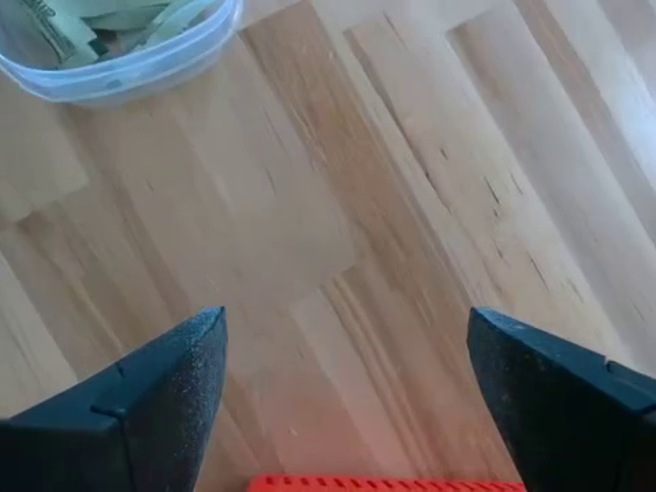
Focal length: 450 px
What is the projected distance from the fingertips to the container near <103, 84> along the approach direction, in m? 0.064 metres
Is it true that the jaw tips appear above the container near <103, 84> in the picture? no
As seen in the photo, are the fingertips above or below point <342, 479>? above
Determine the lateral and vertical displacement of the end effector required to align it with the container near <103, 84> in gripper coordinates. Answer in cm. 8.1 centimetres to the left, 5.5 centimetres up
